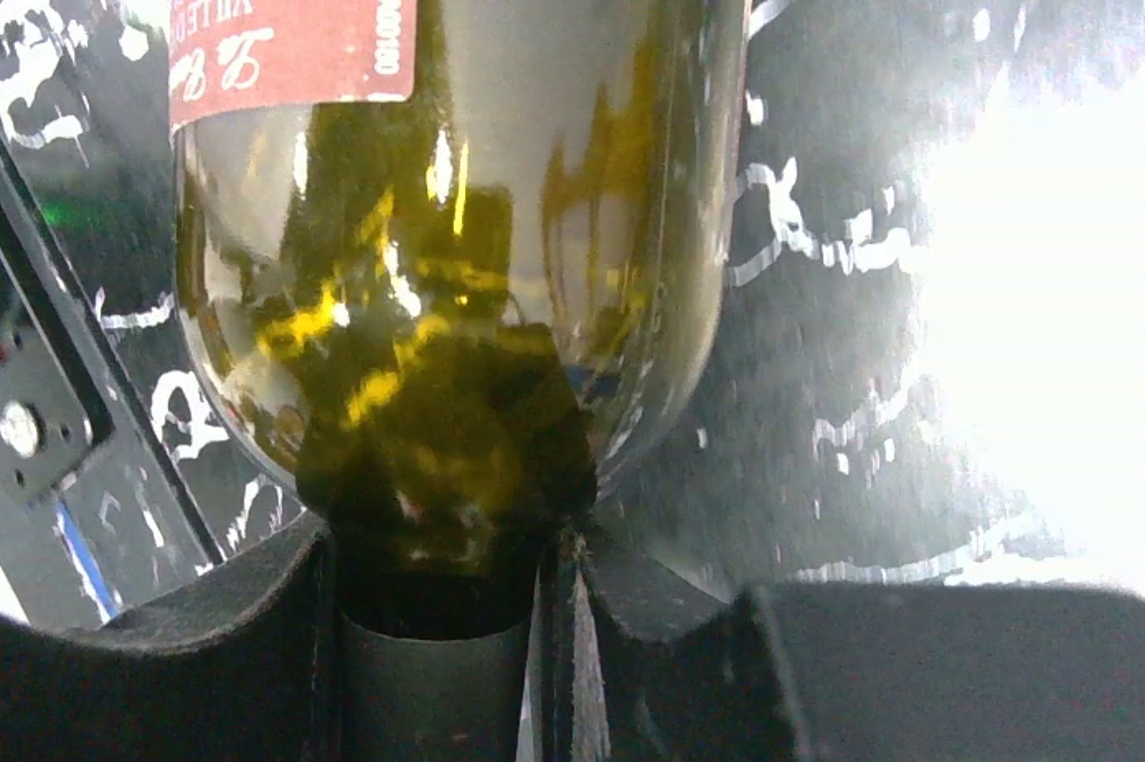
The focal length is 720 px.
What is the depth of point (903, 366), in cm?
14.3
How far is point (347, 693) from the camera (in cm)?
10.5
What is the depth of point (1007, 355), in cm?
13.5
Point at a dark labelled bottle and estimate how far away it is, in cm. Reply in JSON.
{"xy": [447, 304], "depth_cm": 7.9}
